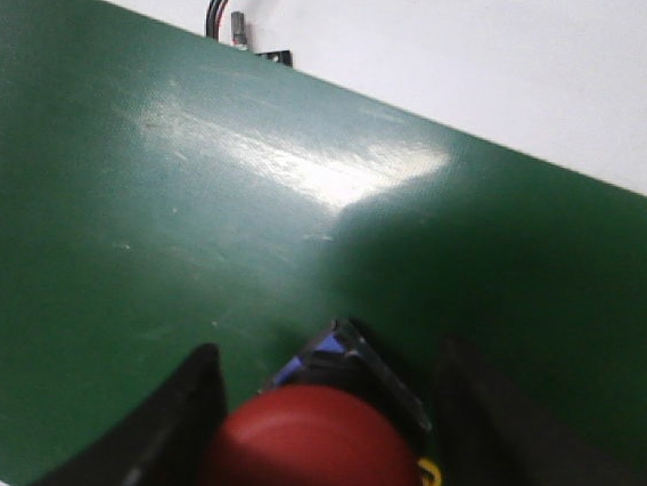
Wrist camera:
Estimate how far pixel (328, 318) lies from pixel (255, 24) in the physical scene. (Unit: centimeters)
14.0
how far away is pixel (62, 301) from the camera in this shot
(Unit: centimeters)
17.3
the depth at pixel (242, 53) in centimeters?
16.7
